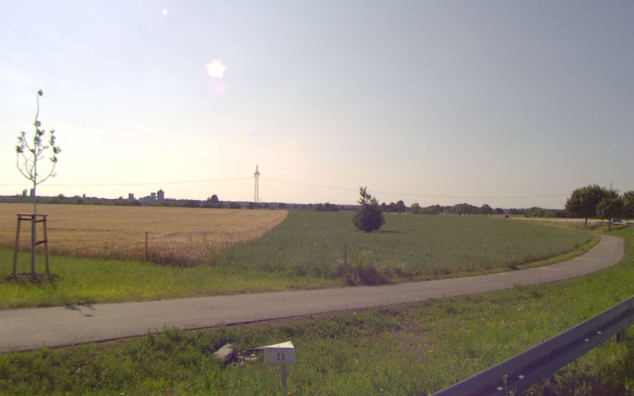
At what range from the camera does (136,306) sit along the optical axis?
1004 cm

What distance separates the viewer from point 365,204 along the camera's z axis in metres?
76.1

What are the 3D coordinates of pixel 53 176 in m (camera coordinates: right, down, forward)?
(-7.46, -0.59, 14.53)

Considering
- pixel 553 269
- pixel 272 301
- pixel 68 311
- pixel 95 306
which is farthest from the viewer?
pixel 553 269

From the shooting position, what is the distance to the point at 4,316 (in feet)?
28.5

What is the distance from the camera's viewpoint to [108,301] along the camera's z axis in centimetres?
1056

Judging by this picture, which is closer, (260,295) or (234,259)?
(260,295)

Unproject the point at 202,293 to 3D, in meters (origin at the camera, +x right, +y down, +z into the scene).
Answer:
(-2.76, 2.24, 12.42)

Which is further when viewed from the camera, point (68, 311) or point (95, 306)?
point (95, 306)

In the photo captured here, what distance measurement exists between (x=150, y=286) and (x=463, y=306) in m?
7.74

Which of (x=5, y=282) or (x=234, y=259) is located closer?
(x=5, y=282)

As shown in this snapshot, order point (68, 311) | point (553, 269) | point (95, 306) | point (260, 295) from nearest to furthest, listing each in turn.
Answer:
point (68, 311) < point (95, 306) < point (260, 295) < point (553, 269)

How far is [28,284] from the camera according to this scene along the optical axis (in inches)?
505

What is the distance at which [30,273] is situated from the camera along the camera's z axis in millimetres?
13473

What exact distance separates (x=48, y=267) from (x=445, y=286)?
1290 centimetres

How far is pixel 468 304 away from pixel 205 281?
6.86 meters

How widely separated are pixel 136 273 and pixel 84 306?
5.89 m

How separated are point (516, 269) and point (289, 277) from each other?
1447 centimetres

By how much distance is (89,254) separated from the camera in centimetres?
2088

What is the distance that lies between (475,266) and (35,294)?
63.2 feet

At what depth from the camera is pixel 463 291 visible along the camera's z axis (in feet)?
50.0

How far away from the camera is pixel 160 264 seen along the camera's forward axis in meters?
18.7

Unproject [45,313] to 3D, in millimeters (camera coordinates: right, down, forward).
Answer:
(-4856, 1985, 9098)
